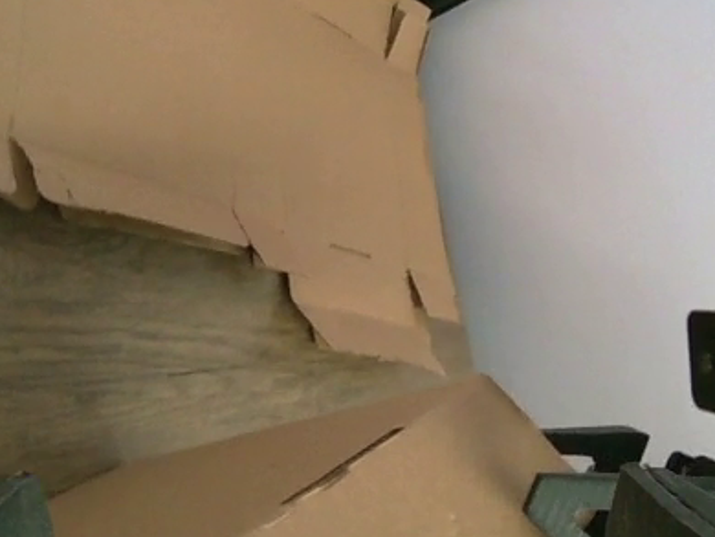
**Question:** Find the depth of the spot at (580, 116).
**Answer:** 31.9 inches.

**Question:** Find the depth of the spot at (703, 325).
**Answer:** 11.8 inches.

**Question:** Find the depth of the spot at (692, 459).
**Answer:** 11.8 inches.

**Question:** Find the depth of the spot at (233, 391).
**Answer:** 21.1 inches.

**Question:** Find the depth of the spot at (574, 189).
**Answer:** 32.0 inches.

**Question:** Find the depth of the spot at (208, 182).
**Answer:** 22.1 inches.

